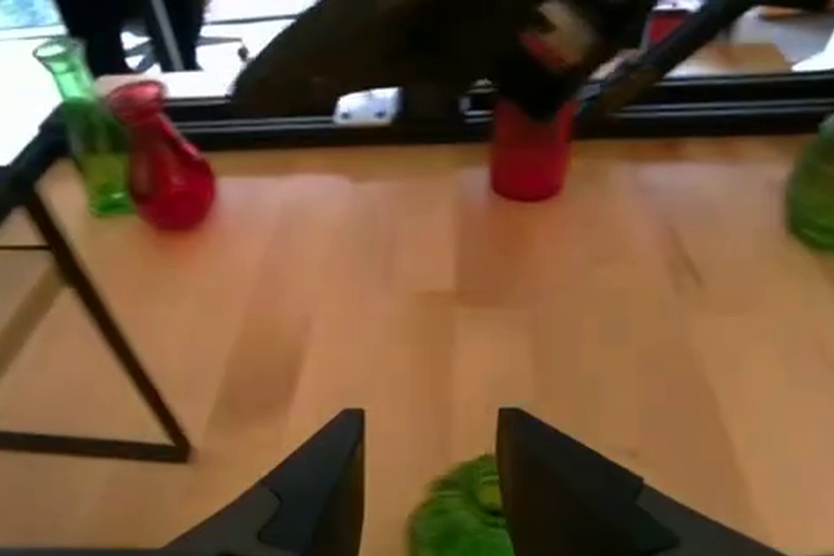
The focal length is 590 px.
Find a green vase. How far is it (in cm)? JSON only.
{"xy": [99, 137], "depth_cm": 45.4}
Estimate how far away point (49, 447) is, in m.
0.329
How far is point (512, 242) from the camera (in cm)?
41.6
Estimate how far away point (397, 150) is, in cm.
51.1
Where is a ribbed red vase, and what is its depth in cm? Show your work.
Location: (532, 141)
Edges: (492, 147), (568, 154)
Size in the image = sqrt((568 - 492)^2 + (154 - 147)^2) = 76 px
True size: about 5.5 cm
Distance from the camera = focal length * true size / size in the image = 590 * 5.5 / 76 = 42.7 cm
